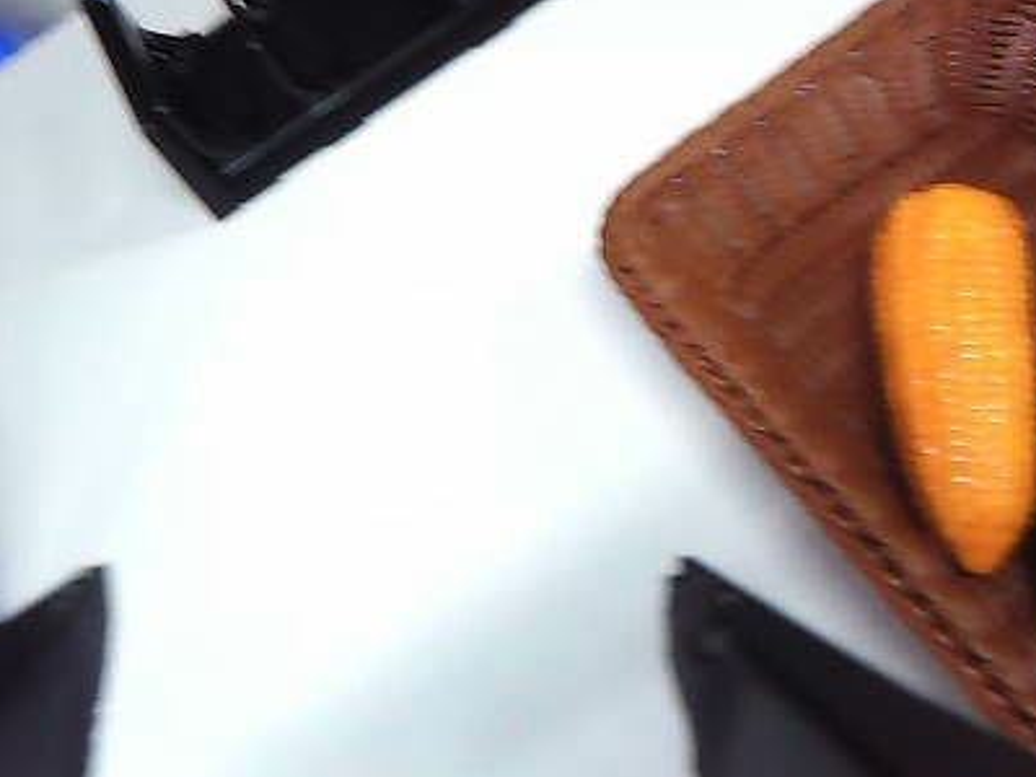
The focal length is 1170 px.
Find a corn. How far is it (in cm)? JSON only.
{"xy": [954, 296], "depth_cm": 39.5}
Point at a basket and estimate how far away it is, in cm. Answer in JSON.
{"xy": [1001, 76], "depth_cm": 46.8}
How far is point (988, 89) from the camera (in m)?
0.475
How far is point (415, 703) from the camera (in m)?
0.468
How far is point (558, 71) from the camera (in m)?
0.591
